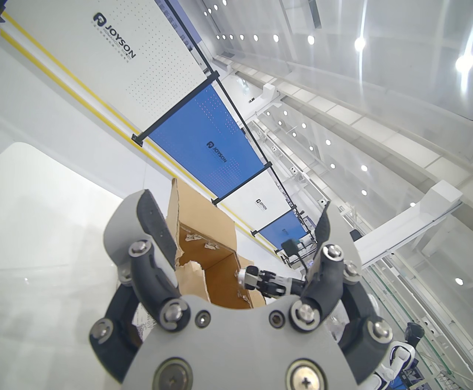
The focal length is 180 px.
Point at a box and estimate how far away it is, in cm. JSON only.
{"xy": [204, 233], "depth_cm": 50.2}
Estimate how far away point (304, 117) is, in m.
9.538
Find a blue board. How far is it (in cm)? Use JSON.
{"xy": [202, 137], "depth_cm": 223.0}
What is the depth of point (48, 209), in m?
0.338
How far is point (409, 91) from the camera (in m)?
6.073
